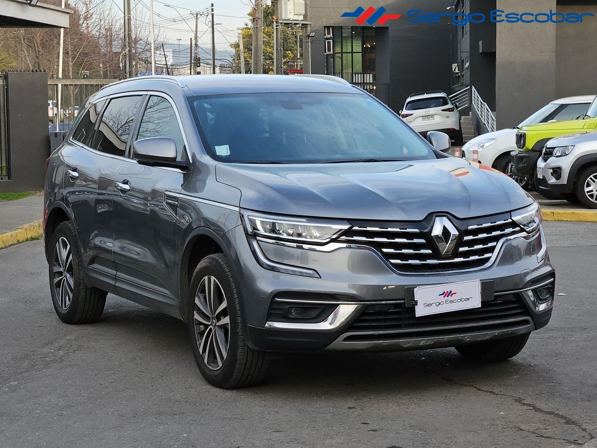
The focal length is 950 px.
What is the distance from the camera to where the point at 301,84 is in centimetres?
657

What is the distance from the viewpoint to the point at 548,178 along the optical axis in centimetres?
1561

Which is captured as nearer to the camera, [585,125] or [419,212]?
[419,212]

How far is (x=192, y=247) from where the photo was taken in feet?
18.3

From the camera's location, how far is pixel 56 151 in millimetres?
7953

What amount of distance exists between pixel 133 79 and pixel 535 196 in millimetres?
12727

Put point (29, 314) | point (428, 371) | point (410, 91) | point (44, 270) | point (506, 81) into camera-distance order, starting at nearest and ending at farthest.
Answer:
point (428, 371), point (29, 314), point (44, 270), point (506, 81), point (410, 91)

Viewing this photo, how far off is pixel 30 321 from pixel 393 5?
2038 inches

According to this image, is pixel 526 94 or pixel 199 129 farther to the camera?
pixel 526 94

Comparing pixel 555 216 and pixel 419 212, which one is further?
pixel 555 216

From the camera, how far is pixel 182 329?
7.19m

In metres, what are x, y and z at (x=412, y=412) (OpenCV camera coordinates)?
(0.58, 0.96, 4.86)

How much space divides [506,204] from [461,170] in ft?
1.72

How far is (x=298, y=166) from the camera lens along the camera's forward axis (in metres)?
5.61

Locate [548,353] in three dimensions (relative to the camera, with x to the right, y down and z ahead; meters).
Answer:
(1.60, 0.83, 6.10)

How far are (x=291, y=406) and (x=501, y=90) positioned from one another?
88.4ft

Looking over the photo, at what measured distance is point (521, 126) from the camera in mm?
18420

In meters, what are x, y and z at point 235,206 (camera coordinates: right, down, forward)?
(-0.34, -0.10, 5.11)

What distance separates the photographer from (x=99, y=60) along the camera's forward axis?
2455 inches

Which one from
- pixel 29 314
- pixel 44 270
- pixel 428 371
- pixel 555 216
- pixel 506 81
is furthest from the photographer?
pixel 506 81

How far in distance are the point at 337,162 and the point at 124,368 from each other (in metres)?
1.86

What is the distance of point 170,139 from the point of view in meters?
5.77

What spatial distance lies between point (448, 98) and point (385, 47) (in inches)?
932
